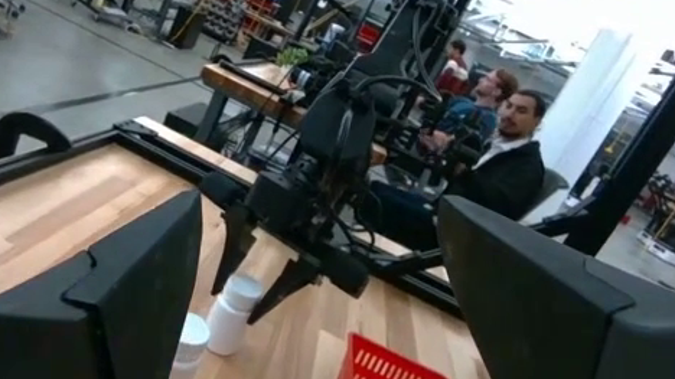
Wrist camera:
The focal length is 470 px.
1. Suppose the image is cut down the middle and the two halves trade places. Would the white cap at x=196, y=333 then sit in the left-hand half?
no
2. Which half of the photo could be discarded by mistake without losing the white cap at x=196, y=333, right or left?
right
